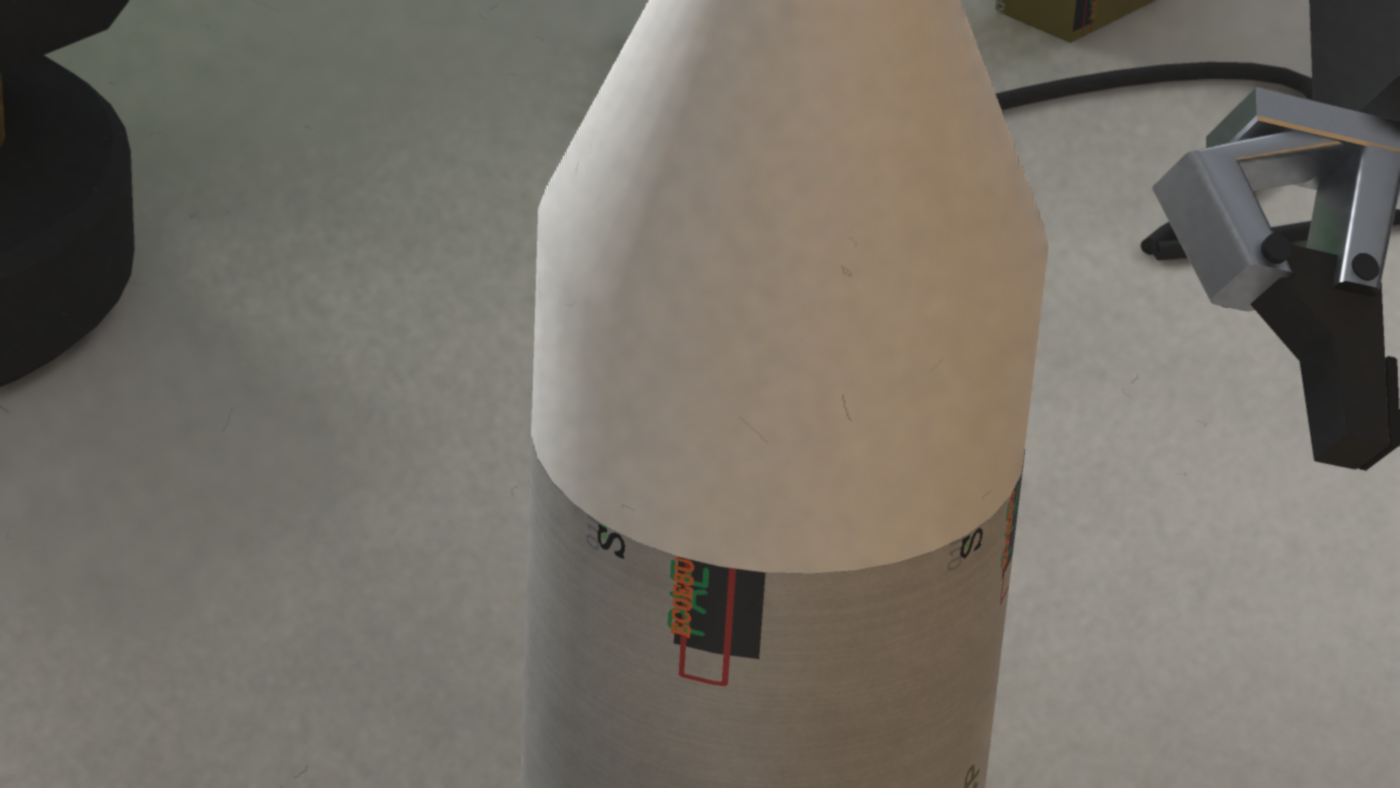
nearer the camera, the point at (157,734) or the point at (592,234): the point at (592,234)
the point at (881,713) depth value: 537 millimeters
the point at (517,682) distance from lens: 742 millimeters
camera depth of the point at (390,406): 828 millimeters
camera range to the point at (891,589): 525 millimeters
